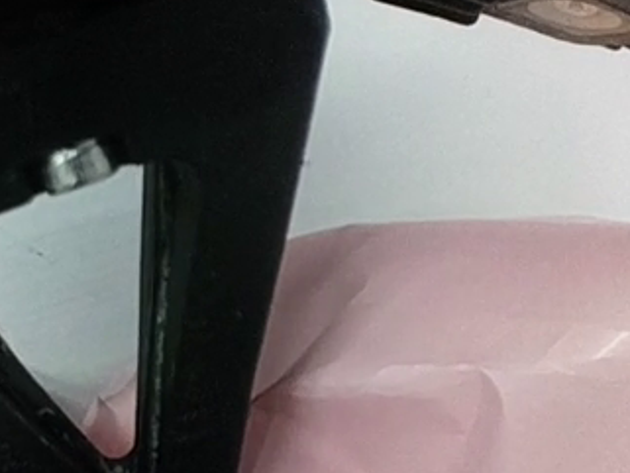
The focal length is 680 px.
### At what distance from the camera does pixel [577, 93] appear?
About 41.5 centimeters

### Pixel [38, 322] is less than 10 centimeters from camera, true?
Nope

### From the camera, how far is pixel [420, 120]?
About 33.4 centimeters

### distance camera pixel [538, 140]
About 36.1 centimeters

